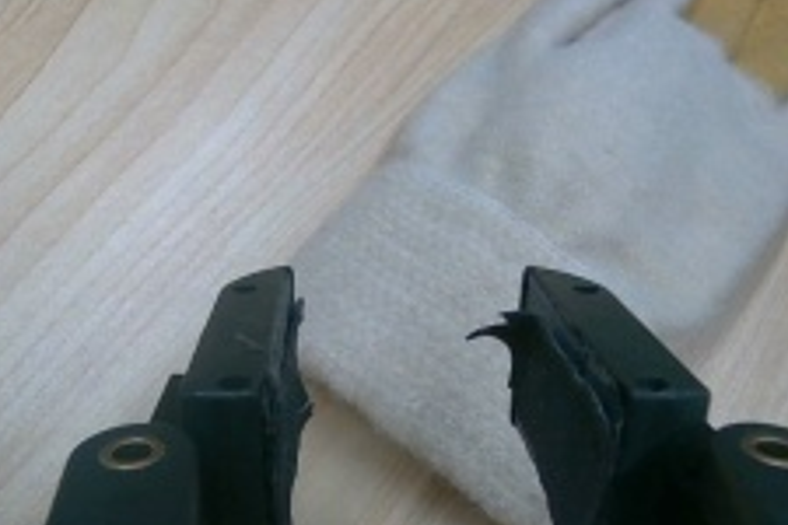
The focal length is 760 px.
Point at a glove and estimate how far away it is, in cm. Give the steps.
Location: (600, 159)
Edges: (439, 89), (720, 320)
Apparent size = sqrt((720 - 439)^2 + (320 - 89)^2) = 364 px
Real size ≈ 8.9 cm
Depth = focal length * real size / apparent size = 760 * 8.9 / 364 = 18.6 cm
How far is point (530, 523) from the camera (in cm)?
14.7
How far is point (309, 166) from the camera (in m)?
0.19
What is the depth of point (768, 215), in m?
0.20
